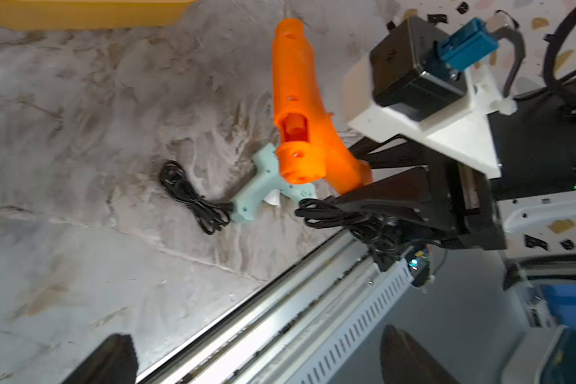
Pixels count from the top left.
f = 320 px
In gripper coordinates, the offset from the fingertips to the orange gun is 3.2 centimeters to the right, 0.9 centimeters up and 10.4 centimeters forward.
